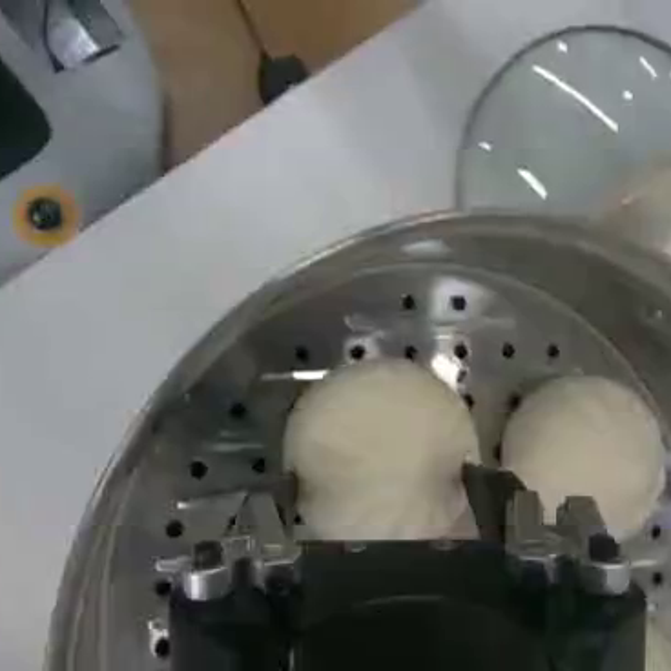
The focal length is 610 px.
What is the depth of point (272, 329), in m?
0.25
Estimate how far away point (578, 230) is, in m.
0.21
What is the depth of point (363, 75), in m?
0.45
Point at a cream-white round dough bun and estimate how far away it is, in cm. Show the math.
Location: (584, 434)
Opposite edges: (504, 433), (662, 470)
Apparent span = √((662 - 504)² + (470 - 433)²) = 162 px
Real span ≈ 6.6 cm
Depth = focal length · real span / apparent span = 610 · 6.6 / 162 = 24.9 cm
